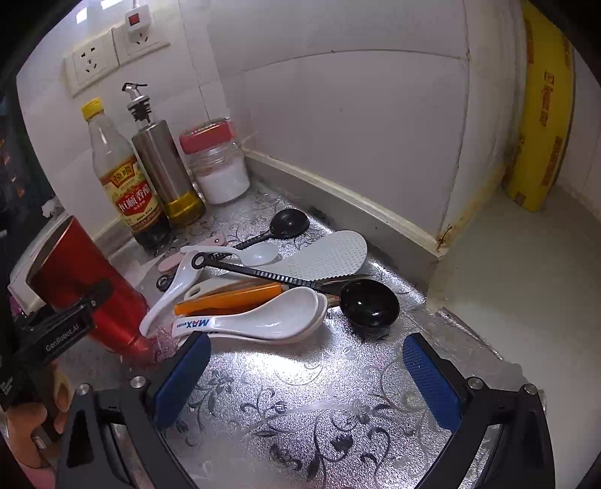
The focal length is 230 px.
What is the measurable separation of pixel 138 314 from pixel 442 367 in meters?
0.257

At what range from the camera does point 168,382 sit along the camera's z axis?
0.065m

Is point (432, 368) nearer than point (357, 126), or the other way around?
point (432, 368)

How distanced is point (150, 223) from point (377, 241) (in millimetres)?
302

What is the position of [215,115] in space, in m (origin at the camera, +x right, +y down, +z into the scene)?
(-0.153, -0.254, 0.314)

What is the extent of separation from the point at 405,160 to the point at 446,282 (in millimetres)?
124

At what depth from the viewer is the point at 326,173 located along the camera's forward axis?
0.769 ft

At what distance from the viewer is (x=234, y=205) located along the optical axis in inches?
12.99

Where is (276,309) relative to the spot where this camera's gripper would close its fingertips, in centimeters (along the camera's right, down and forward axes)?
(-2.3, -0.2, 5.0)

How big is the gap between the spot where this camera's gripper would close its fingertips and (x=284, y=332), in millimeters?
40

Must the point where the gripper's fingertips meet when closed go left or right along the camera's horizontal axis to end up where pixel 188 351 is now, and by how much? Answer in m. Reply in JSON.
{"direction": "left", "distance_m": 0.051}

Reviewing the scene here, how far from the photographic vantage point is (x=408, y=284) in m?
0.198

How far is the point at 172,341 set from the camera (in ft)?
0.634

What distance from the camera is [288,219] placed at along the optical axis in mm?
263

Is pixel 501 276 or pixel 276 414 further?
pixel 501 276

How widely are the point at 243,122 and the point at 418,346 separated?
37.2cm

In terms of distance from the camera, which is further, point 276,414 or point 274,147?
point 274,147

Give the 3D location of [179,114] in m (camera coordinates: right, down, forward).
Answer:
(-0.201, -0.242, 0.274)

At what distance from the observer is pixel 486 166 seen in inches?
6.81

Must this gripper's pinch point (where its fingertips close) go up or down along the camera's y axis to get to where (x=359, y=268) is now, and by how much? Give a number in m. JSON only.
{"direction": "up", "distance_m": 0.033}

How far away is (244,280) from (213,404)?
0.382 feet

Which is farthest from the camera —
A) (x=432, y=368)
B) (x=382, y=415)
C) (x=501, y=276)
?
(x=501, y=276)

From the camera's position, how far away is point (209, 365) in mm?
175

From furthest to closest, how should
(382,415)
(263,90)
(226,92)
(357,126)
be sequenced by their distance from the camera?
(226,92) > (263,90) > (357,126) > (382,415)

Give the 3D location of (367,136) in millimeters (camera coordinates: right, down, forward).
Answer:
(51, -102, 160)

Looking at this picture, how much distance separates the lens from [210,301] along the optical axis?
0.643 ft

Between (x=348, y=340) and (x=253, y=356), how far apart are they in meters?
0.078
